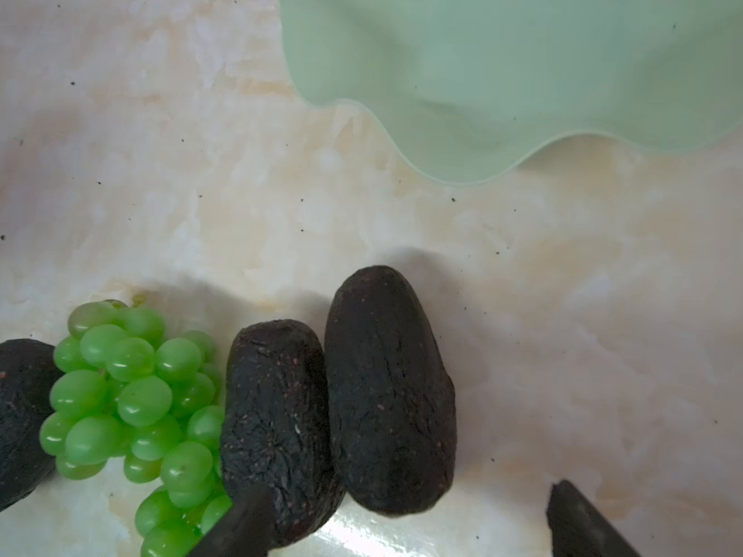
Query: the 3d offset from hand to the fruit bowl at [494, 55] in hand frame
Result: right 0.049 m / up 0.101 m / forward 0.167 m
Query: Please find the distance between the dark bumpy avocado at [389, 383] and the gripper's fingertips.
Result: 0.046 m
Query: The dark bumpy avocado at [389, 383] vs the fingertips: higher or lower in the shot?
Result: higher
